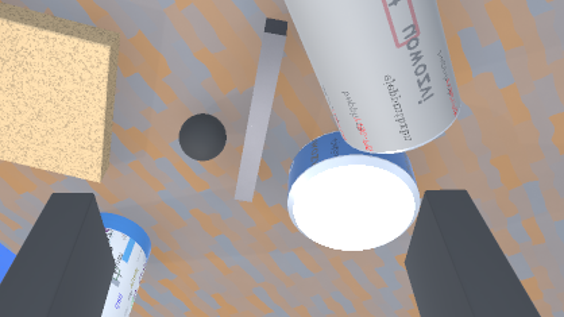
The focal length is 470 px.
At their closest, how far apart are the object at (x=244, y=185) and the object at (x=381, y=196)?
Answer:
0.9 inches
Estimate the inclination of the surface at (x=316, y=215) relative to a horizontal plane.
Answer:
0 degrees
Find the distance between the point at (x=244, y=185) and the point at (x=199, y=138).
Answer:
2.1 inches
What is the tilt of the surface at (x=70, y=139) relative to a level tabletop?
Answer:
0 degrees
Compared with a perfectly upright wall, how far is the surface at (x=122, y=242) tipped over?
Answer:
0 degrees
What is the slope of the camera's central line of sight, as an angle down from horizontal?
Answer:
50 degrees
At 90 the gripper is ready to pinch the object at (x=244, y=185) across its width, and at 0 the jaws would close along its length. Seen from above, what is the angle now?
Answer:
81 degrees
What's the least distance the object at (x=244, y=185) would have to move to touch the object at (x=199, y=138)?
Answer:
0.5 inches
